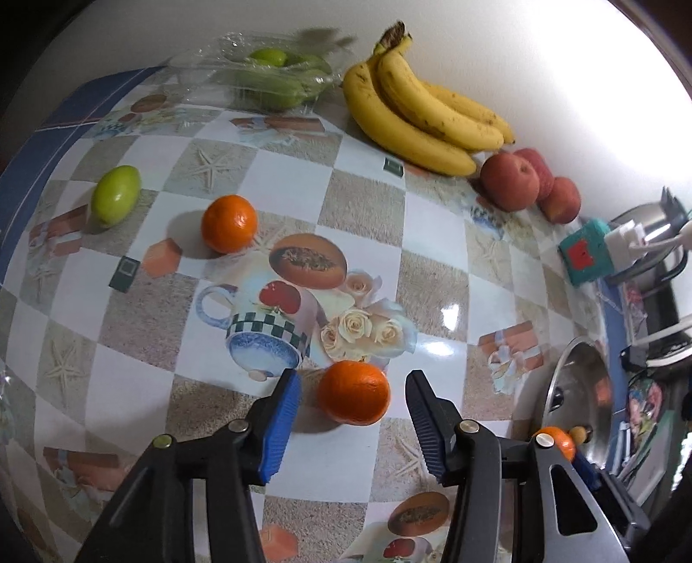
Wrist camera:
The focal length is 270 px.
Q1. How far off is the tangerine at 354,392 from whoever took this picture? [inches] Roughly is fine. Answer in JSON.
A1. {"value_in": 5}

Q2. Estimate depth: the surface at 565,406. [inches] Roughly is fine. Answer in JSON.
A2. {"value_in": 9}

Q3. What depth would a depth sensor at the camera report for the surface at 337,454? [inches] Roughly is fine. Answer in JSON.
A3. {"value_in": 6}

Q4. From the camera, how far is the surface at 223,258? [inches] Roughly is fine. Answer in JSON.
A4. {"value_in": 6}

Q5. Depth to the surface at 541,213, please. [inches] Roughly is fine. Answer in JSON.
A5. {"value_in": 12}

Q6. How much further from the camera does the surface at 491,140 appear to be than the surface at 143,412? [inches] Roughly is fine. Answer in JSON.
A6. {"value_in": 4}

